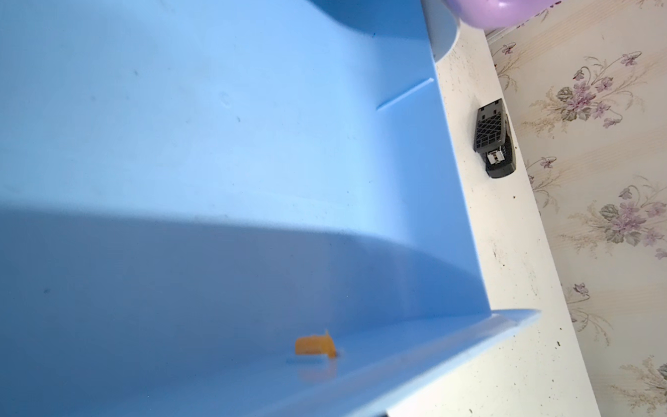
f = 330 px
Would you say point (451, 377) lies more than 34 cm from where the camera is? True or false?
False.
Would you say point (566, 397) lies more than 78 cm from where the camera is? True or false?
False.
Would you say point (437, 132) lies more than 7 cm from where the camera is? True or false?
True.
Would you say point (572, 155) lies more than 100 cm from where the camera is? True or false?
False.
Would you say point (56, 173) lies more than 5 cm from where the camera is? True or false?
True.
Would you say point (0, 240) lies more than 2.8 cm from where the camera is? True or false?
True.
